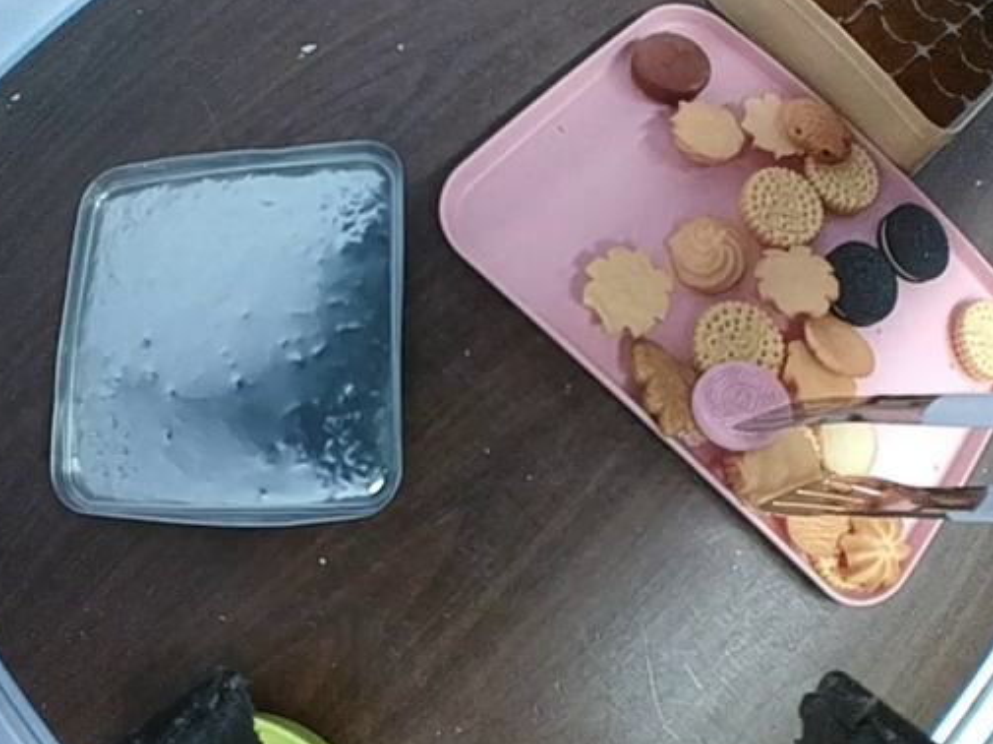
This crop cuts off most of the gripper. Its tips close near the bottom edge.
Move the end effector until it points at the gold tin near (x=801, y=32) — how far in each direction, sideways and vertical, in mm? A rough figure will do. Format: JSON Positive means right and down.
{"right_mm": 156, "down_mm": -134}
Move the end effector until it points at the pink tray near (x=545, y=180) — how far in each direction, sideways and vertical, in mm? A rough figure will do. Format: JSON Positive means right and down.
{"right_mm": 8, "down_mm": -43}
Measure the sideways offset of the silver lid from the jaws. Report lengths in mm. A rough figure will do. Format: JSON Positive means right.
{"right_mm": -143}
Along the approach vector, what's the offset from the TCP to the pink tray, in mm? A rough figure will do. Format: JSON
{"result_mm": 277}
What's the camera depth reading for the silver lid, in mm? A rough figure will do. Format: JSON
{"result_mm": 299}
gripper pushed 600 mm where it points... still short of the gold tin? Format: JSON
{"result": false}
